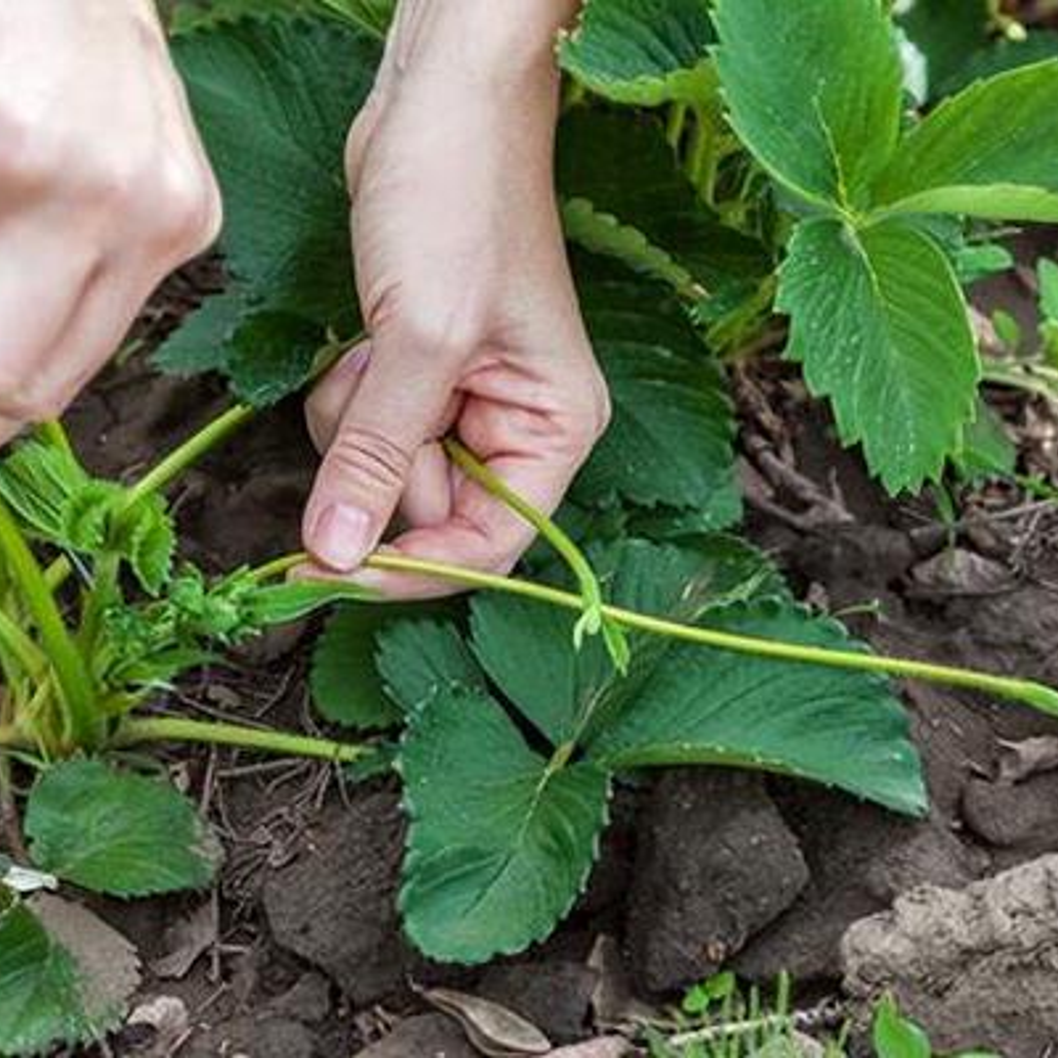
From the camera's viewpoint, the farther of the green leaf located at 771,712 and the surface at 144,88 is the green leaf located at 771,712.
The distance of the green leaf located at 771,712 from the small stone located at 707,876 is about 5.0 cm.
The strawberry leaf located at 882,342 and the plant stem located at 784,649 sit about 9.0 cm from each other.
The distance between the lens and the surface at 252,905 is 103.9 cm.
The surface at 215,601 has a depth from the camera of 96.0 cm.
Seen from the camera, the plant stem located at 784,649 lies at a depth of 100.0 cm.
